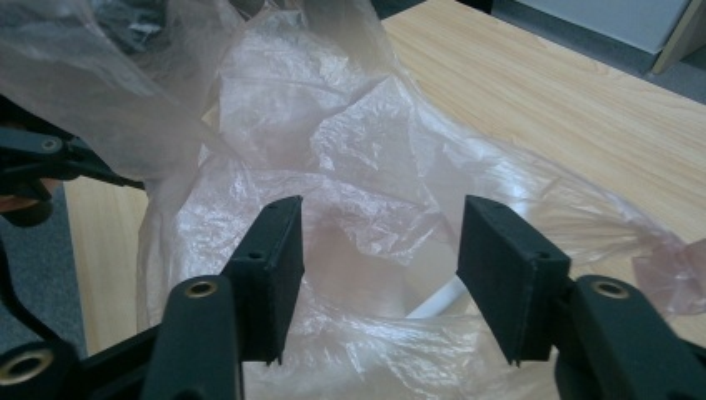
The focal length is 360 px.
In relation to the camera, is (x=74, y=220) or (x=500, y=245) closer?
(x=500, y=245)

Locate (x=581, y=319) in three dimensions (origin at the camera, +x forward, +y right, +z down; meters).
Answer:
(0.061, 0.039, 0.020)

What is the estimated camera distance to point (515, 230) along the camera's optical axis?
0.082m

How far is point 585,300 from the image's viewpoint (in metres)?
0.062

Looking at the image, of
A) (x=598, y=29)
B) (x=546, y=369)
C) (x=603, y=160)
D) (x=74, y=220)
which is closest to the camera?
(x=546, y=369)

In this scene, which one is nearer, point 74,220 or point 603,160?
point 603,160

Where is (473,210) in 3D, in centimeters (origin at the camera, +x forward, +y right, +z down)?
(9.2, 3.1, 0.3)

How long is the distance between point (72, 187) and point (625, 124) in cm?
59.5

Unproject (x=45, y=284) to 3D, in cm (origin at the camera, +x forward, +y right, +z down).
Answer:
(105.5, -90.0, 24.5)

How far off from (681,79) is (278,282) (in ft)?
5.559

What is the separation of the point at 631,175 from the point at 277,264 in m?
0.366

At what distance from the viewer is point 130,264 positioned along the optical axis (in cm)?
32.9

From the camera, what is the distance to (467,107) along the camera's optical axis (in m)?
0.406

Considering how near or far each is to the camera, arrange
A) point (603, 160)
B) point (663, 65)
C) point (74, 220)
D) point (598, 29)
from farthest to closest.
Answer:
point (598, 29)
point (663, 65)
point (74, 220)
point (603, 160)

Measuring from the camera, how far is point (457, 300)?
0.835 ft

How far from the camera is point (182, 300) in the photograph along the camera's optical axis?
0.062 metres

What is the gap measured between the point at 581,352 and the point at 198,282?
0.070 meters

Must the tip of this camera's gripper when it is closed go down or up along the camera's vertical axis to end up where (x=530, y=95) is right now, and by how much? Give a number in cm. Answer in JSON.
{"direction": "up", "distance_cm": 12.7}

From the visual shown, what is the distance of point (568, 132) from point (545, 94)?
0.212 feet

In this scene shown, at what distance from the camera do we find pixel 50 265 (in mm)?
1097

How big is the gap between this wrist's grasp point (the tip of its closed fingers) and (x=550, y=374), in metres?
0.200

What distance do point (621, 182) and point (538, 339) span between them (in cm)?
32.1

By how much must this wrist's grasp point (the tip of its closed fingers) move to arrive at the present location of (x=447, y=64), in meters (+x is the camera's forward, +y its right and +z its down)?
(0.350, 0.114, -0.183)

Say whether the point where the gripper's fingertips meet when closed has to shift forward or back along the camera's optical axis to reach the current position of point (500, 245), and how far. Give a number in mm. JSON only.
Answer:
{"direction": "back", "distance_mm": 32}

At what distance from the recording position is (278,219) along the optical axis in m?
0.088

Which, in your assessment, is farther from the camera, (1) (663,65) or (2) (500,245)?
(1) (663,65)

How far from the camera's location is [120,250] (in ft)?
1.117
